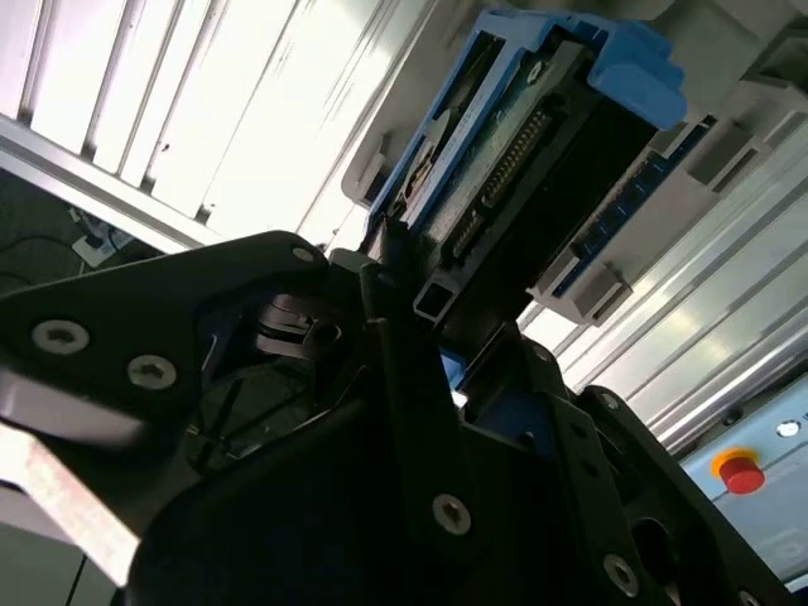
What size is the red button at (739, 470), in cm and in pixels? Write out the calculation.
Physical span ≈ 3.0 cm
Edges: (733, 458), (752, 492)
Span in pixels = √((752 − 733)² + (492 − 458)²) = 39 px
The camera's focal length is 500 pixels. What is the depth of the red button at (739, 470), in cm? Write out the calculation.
Depth = focal length × physical span / span in pixels = 500 × 3.0 / 39 = 38.5 cm
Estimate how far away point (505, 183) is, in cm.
11.4
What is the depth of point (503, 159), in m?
0.114
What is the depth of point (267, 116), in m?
0.311
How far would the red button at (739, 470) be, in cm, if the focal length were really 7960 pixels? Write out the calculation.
Depth = focal length × physical span / span in pixels = 7960 × 3.0 / 39 = 612.3 cm
